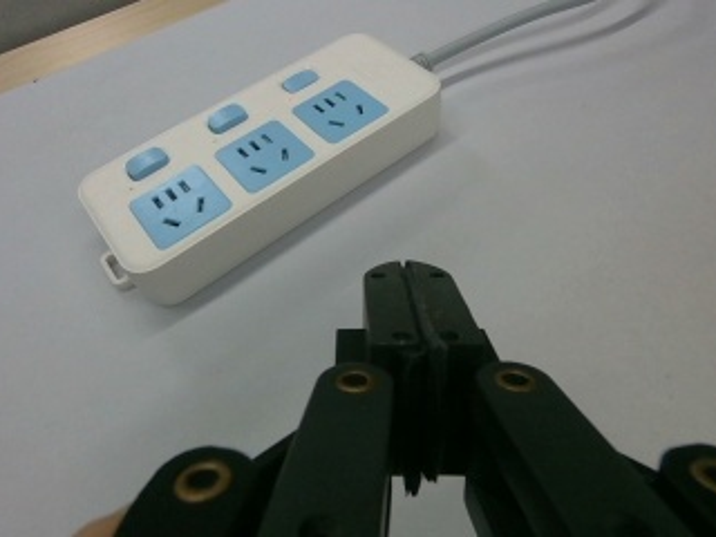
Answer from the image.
Prompt: What distance separates the surface at (x=444, y=193) from the camera? Tell me briefly.
Response: Close to 0.236 metres.

Prompt: What distance separates the surface at (x=323, y=90) from the camera? Tell me briefly.
Response: Close to 0.236 metres.

Prompt: What distance separates the surface at (x=415, y=294) from the camera? Tell me briefly.
Response: Close to 0.105 metres.

Prompt: What distance separates the surface at (x=220, y=432) from the camera? Tell me briefly.
Response: Close to 0.180 metres.

Prompt: What distance separates the surface at (x=72, y=421) from the camera? Tell me briefly.
Response: Close to 0.187 metres.

Prompt: What distance separates the surface at (x=77, y=410) from the camera? Tell me briefly.
Response: Close to 0.190 metres.

Prompt: Is the surface at (x=128, y=365) at less than 0.12 metres from the camera? (yes/no)
Response: No

